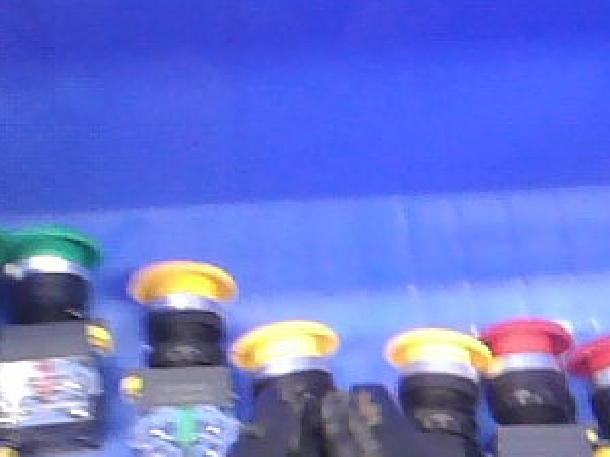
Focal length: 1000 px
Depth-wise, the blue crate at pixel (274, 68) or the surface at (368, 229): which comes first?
The blue crate at pixel (274, 68)
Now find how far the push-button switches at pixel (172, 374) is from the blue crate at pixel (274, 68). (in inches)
4.4 inches
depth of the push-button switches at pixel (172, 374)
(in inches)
13.7 inches
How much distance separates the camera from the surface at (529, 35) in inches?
13.8 inches
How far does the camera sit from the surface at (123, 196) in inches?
15.9 inches
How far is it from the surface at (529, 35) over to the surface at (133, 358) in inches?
7.3 inches
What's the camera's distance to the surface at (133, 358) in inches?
14.7 inches
